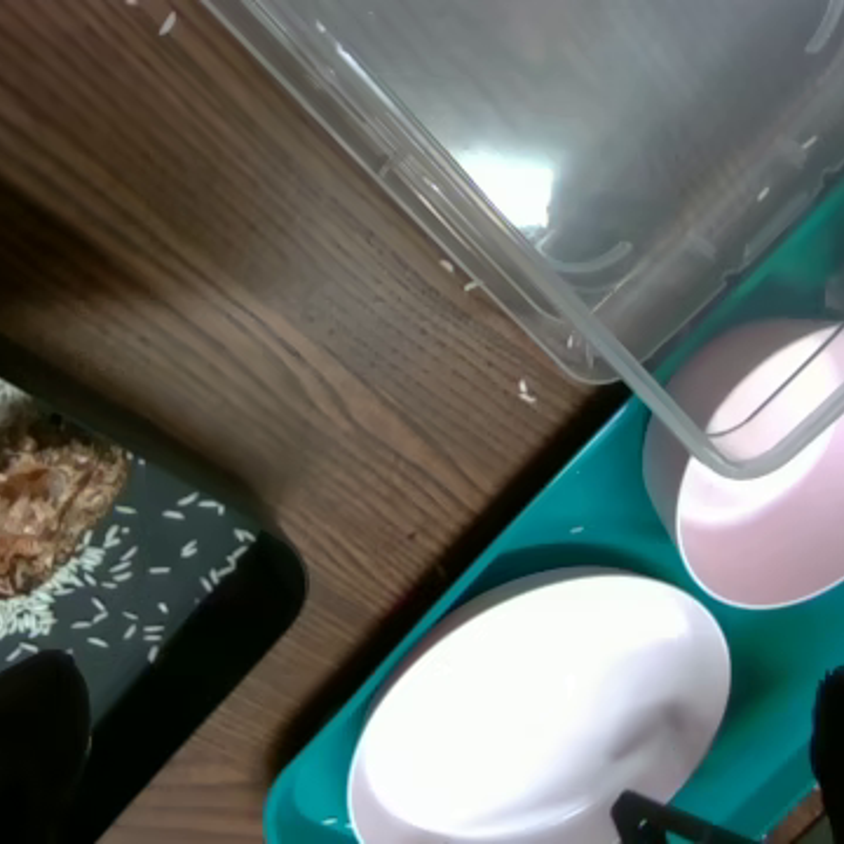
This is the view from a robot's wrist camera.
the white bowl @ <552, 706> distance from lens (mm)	359
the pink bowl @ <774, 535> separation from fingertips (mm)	276
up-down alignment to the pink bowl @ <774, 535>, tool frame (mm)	down: 117
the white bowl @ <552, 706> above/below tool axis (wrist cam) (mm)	down: 205
